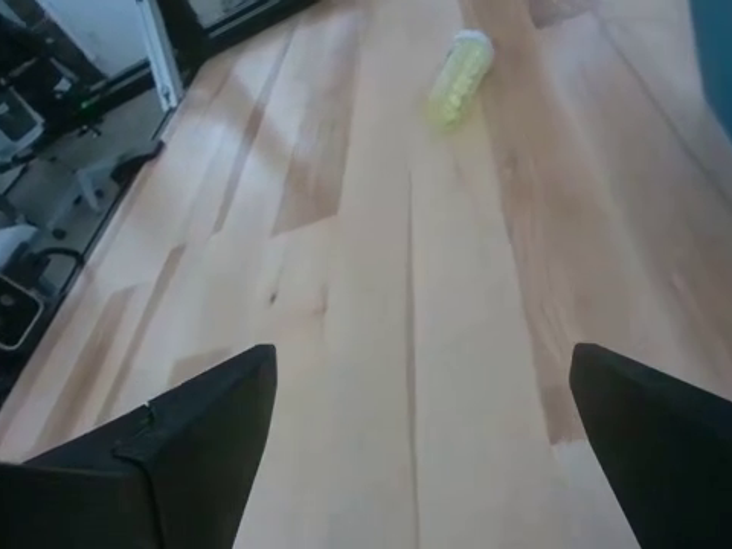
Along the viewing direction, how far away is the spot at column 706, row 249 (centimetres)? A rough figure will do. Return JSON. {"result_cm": 17}
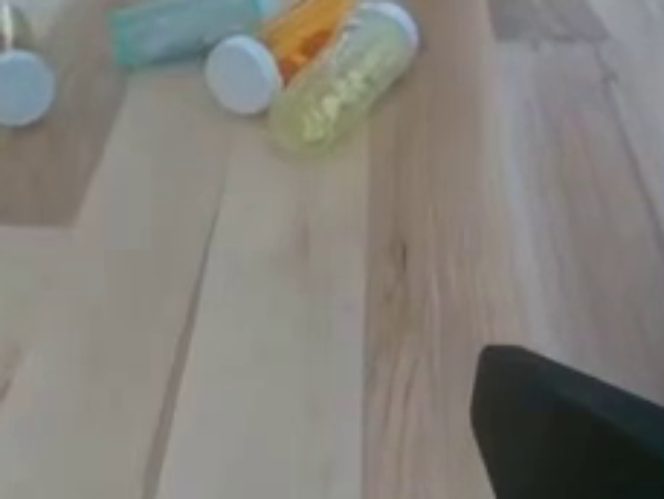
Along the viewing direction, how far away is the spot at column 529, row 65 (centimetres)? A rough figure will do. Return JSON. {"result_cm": 35}
